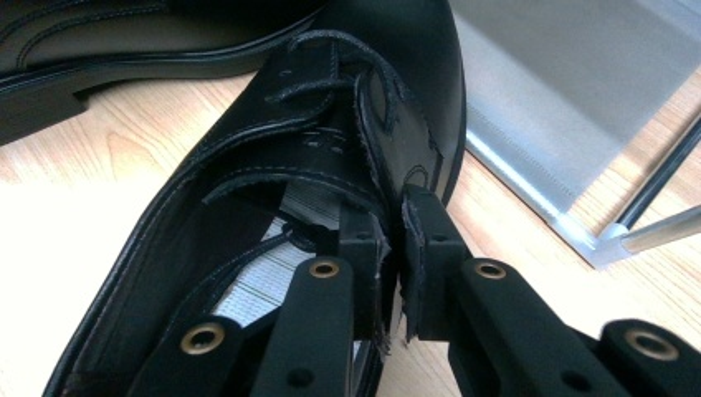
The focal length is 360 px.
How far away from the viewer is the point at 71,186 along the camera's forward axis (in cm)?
18.7

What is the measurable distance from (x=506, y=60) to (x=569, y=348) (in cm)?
24.1

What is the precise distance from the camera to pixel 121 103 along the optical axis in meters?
0.208

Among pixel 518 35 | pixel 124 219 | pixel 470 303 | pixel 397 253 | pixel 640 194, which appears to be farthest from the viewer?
pixel 518 35

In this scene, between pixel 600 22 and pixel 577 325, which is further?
pixel 600 22

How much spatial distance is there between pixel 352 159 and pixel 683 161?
251mm

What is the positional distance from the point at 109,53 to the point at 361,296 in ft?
0.657

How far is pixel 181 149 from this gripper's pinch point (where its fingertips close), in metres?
0.140

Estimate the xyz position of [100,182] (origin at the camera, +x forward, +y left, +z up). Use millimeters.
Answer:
(189, 132, 8)

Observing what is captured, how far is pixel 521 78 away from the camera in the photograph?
0.242 metres

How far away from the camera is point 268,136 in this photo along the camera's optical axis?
0.108m

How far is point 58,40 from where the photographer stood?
0.177 meters

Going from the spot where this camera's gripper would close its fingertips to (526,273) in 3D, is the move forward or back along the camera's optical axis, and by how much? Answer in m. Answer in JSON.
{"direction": "forward", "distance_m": 0.080}

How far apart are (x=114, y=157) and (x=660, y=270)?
0.309 meters

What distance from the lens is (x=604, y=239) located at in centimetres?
19.5

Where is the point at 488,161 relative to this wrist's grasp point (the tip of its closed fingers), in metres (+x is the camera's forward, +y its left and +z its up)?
(0.099, -0.073, 0.028)

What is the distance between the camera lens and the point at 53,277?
0.169 metres

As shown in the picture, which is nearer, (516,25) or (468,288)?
(468,288)

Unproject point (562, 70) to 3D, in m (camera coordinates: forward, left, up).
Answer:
(0.249, -0.149, 0.089)

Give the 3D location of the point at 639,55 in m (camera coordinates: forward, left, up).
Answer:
(0.262, -0.212, 0.105)

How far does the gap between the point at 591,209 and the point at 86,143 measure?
29.0 centimetres

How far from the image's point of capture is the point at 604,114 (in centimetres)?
23.7

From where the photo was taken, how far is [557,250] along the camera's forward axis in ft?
0.653

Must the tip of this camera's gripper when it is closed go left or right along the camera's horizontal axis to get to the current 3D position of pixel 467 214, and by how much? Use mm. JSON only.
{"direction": "right", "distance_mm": 57}

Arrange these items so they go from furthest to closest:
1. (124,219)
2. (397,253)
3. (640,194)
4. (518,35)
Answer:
(518,35) > (640,194) > (124,219) > (397,253)
